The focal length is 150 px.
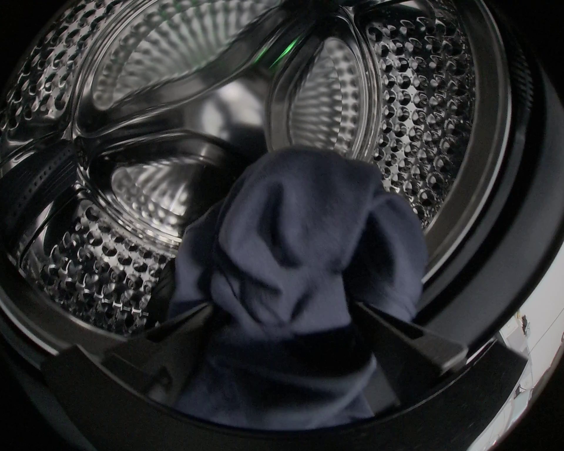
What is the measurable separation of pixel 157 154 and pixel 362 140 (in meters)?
0.354

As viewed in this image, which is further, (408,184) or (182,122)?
(408,184)

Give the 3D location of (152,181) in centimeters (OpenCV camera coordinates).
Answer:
(-18.7, -6.3, 17.7)

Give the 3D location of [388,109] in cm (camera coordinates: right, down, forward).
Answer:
(18.7, -20.2, 19.2)

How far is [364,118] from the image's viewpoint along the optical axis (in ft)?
0.795

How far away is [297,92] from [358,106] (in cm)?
16.8

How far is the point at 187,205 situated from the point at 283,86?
22.0 cm

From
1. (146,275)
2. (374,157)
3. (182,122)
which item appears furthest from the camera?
(374,157)

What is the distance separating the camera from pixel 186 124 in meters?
0.143

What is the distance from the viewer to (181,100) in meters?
0.119

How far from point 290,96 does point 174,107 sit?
141mm

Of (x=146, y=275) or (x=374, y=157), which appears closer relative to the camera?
(x=146, y=275)

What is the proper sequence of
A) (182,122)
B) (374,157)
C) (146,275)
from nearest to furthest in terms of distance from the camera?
(182,122)
(146,275)
(374,157)

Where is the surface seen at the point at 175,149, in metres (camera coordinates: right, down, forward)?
(-0.133, -0.094, 0.155)

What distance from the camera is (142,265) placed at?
7.39 inches

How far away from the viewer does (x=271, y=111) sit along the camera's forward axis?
155 millimetres

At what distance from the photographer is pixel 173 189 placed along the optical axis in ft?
0.651

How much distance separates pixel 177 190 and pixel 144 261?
13.1 cm

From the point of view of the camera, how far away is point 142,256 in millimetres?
194

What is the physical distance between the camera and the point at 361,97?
22.4cm

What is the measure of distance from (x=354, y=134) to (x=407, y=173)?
0.471ft

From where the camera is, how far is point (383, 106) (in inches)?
7.77

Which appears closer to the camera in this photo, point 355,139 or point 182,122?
point 182,122
